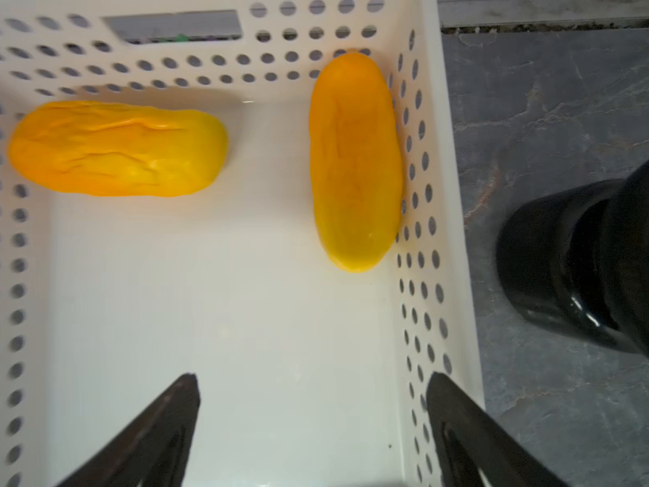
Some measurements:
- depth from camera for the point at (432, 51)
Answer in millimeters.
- I'd say 119 mm.
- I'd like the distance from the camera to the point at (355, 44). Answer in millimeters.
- Depth: 153 mm.
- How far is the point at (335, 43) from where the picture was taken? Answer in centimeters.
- It's about 15.2 cm away.
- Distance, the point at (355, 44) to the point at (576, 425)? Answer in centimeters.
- ~27.0 cm
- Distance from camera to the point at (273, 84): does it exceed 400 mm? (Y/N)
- N
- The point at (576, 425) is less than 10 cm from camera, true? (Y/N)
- N
